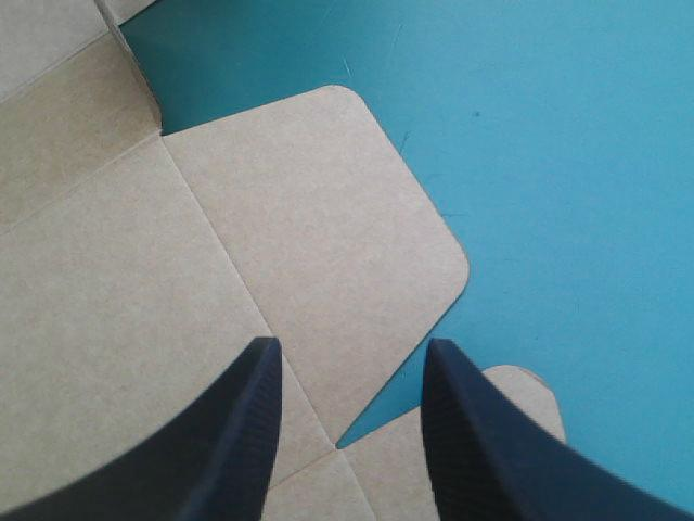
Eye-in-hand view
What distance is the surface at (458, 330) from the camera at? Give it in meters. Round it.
around 0.24 meters
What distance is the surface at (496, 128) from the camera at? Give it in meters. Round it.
around 0.27 meters
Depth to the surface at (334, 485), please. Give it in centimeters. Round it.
around 23 centimeters
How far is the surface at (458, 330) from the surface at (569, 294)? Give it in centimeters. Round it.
around 5 centimeters
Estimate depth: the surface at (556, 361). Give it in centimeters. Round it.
around 23 centimeters
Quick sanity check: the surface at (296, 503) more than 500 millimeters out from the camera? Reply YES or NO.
NO
